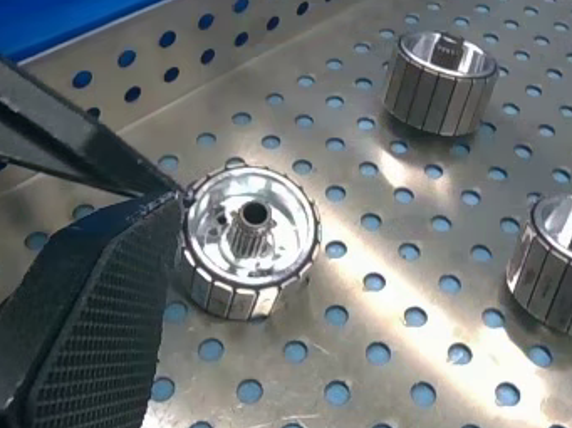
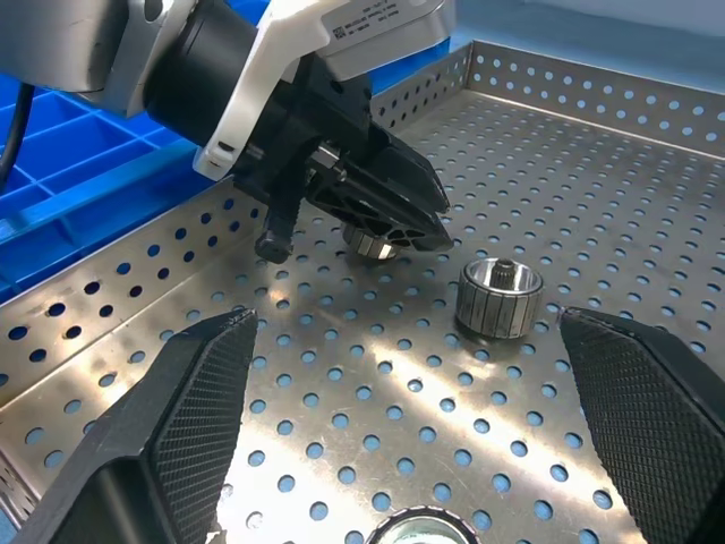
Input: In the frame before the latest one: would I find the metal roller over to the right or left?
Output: Right
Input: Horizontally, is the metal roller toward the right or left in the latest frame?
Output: Right
